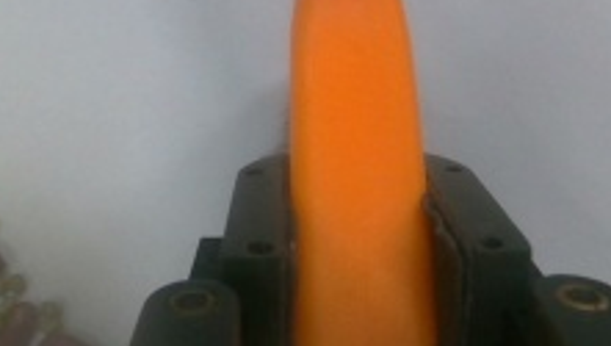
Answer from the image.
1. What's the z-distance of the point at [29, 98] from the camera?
6.6 inches
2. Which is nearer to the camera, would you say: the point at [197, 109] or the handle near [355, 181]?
The handle near [355, 181]
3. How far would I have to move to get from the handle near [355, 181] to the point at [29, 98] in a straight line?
4.9 inches
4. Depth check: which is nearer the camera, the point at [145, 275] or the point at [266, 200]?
The point at [266, 200]
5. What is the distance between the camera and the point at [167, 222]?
6.3 inches
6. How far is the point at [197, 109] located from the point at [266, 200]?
3.4 inches
